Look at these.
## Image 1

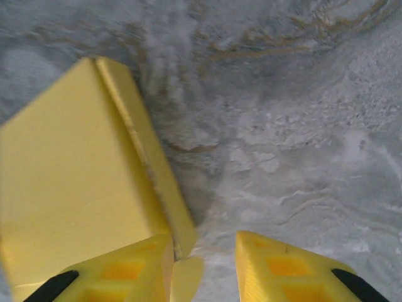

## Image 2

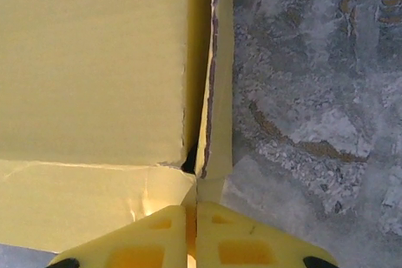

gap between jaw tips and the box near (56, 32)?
0.079 m.
